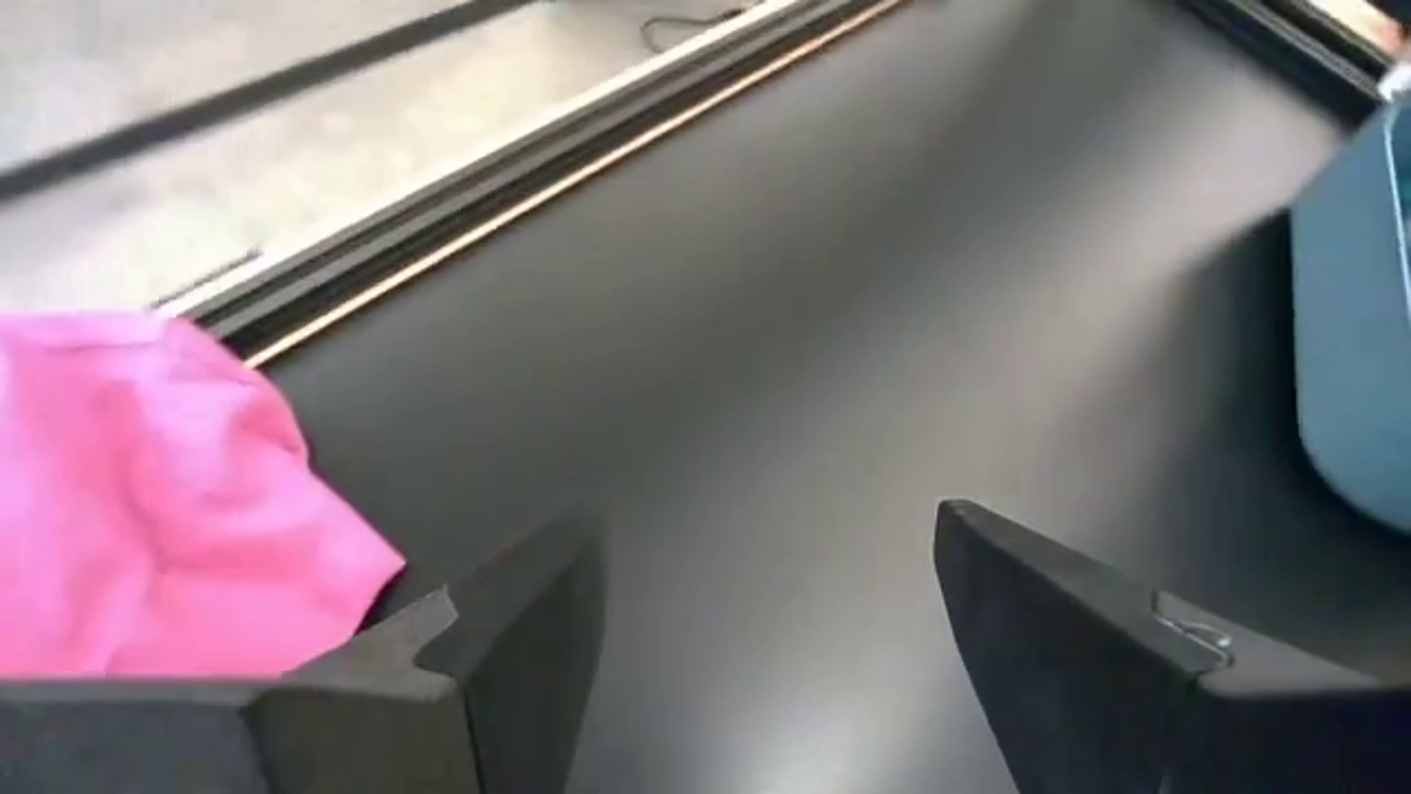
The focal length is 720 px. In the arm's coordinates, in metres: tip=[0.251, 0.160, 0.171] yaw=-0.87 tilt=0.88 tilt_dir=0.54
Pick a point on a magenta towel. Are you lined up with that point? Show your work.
Magenta towel: pixel (153, 486)
Where the gripper would land if lowered vertically: (652, 688)
Error right in the image: about -0.162 m
Error up in the image: about 0.047 m
Image right, in the arm's axes = (cos(yaw), sin(yaw)) = (cos(-0.87), sin(-0.87)) = (0.645, -0.764)
Image up, in the arm's axes = (-sin(yaw), cos(yaw)) = (0.764, 0.645)
Move = error right * image right + error up * image up = -0.162 * (0.645, -0.764) + 0.047 * (0.764, 0.645) = (-0.069, 0.154) m
Target = tip + move = (0.251, 0.160) + (-0.069, 0.154) = (0.182, 0.314) m
Distance to move = sqrt((-0.069)^2 + 0.154^2) = 0.169 m
Lined up (within 0.02 m)? 0.169 >= 0.02, so no
